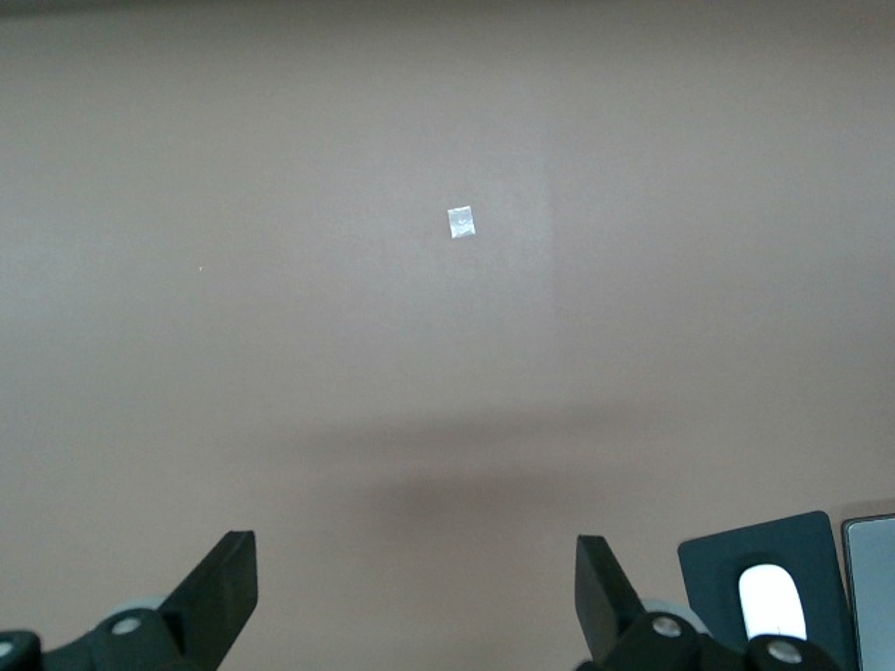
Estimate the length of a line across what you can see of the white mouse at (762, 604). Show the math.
Physical span ≈ 5.9 cm
Edges: (741, 608), (799, 599)
Apparent span = √((799 − 741)² + (608 − 599)²) = 59 px
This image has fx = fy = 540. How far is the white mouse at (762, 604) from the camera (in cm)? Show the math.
Depth = focal length × physical span / apparent span = 540 × 5.9 / 59 = 54.0 cm
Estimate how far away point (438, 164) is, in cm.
55.4
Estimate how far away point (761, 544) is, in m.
0.57
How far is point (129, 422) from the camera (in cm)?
58.2
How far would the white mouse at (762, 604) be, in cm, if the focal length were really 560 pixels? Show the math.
Depth = focal length × physical span / apparent span = 560 × 5.9 / 59 = 56.0 cm
